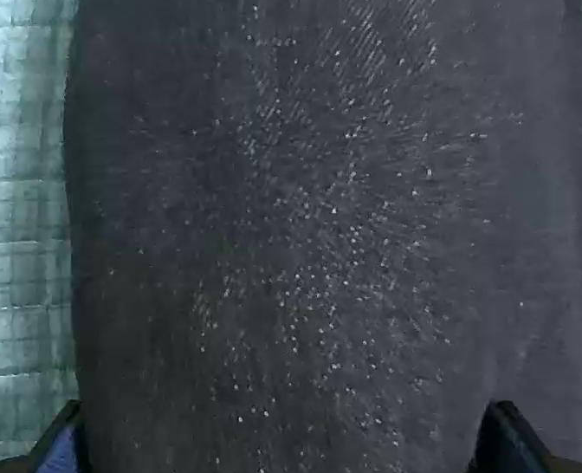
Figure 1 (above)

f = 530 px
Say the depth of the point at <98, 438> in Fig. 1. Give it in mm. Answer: about 98 mm
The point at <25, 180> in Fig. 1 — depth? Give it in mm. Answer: about 141 mm
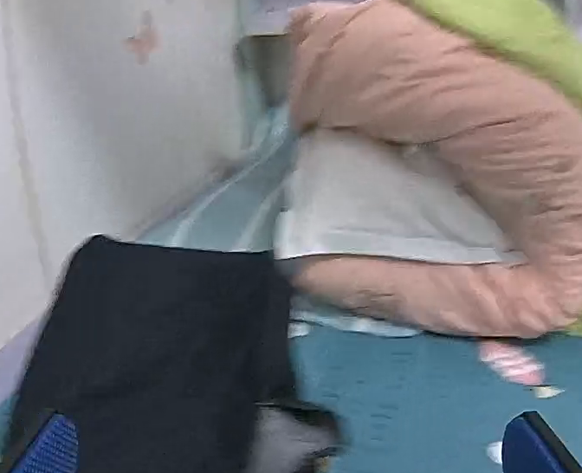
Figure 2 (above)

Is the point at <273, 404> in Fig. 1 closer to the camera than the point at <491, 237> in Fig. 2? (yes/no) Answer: yes
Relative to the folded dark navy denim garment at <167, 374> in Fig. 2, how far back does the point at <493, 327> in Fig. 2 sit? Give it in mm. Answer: about 251 mm
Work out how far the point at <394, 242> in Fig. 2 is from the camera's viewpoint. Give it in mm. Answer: about 702 mm
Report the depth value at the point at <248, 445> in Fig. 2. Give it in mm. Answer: about 400 mm
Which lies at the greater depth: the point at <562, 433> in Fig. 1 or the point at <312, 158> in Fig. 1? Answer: the point at <562, 433> in Fig. 1
